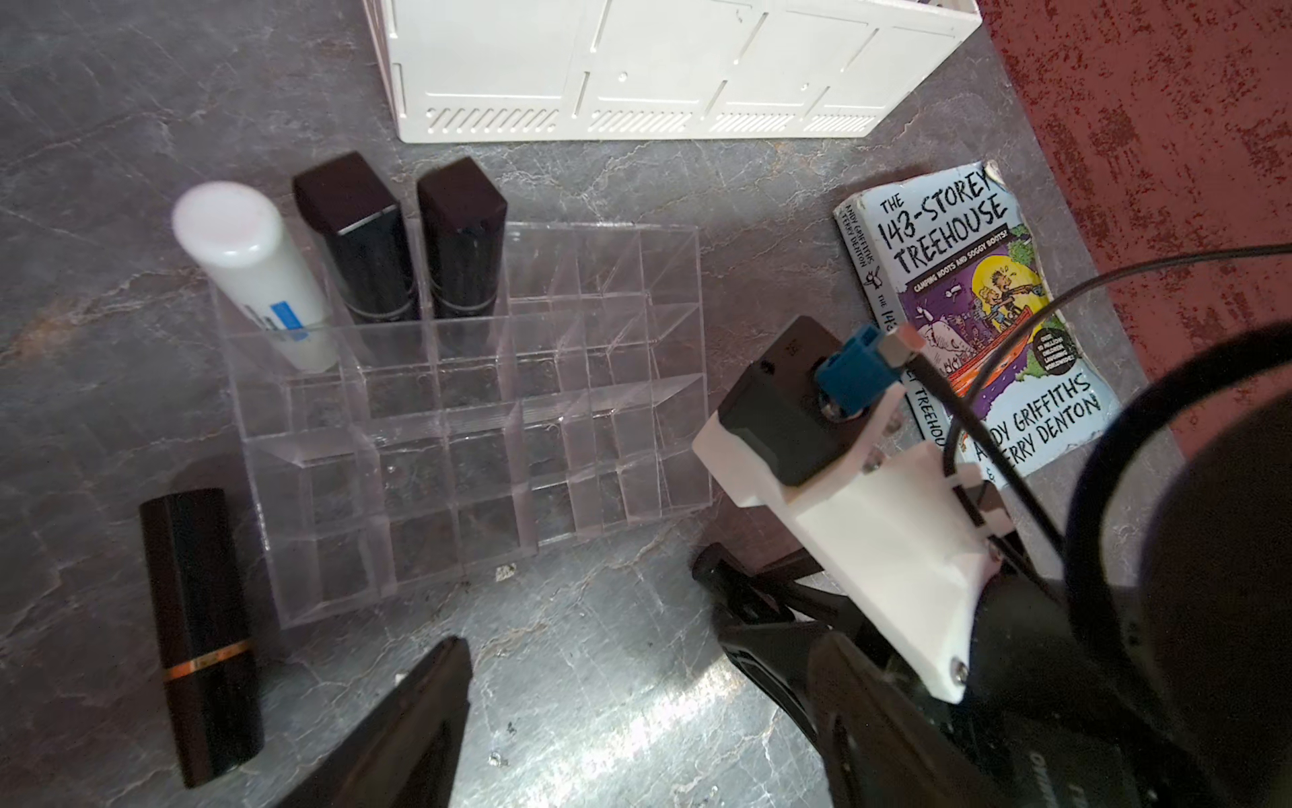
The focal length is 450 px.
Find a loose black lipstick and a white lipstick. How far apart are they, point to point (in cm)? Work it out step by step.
Loose black lipstick: at (198, 629), depth ≈ 13.5 cm
White lipstick: at (251, 271), depth ≈ 9.9 cm
Gap in the image plane ≈ 10.2 cm
Depth gap = 13.5 - 9.9 = 3.6 cm
Distance = √(gap in the image plane² + depth gap²) = √(10.2² + 3.6²) = 10.8 cm
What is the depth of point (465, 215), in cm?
10.6
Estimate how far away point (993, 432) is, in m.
0.29
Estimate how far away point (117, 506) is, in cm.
14.7
